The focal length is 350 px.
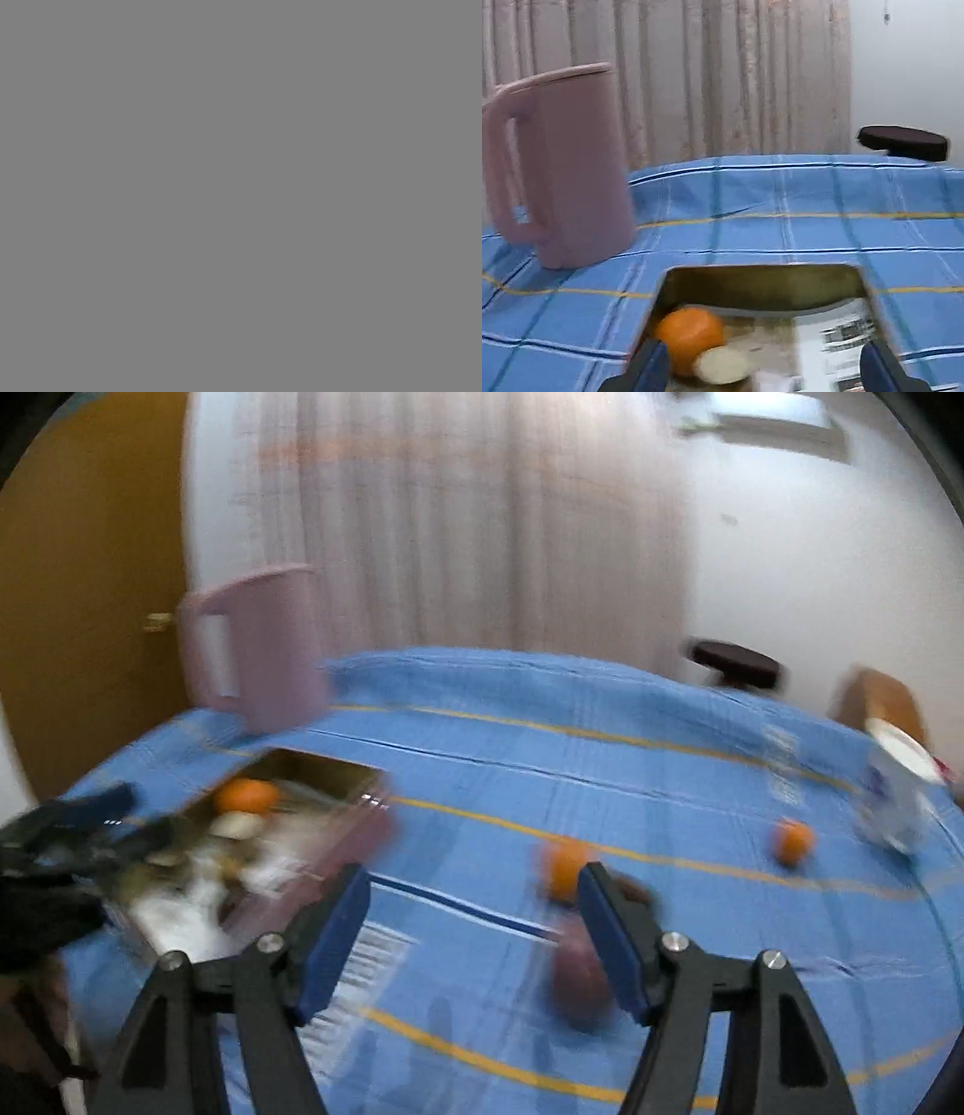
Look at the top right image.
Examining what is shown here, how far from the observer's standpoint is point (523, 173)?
337 millimetres

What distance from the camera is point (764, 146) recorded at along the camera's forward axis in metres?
1.763

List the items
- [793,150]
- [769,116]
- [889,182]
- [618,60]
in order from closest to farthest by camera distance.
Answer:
[889,182] → [618,60] → [769,116] → [793,150]

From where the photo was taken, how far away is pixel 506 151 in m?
0.285

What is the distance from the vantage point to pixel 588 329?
0.258 metres

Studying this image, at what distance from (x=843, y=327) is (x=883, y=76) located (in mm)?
2636

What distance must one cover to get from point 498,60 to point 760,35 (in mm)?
1220

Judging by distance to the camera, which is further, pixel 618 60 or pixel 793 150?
pixel 793 150

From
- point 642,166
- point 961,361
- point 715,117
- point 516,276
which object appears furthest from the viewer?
point 715,117

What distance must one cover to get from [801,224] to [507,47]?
84.7 cm

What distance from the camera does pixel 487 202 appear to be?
289 mm

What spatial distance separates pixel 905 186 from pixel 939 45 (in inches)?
93.43

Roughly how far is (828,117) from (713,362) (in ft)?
7.635

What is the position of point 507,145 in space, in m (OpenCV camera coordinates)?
(-0.203, -0.055, 0.287)

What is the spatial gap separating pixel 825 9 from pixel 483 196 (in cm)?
220.8

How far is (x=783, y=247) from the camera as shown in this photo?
368 mm

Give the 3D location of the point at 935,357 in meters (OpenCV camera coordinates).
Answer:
(0.148, 0.109, 0.195)

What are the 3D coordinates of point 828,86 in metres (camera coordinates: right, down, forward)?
(0.690, -0.760, 2.236)

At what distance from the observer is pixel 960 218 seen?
394 mm

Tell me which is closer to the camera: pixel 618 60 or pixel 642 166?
pixel 618 60

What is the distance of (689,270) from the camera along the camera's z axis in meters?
0.260

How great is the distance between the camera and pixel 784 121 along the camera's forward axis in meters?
1.896

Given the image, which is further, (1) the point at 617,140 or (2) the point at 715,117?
(2) the point at 715,117
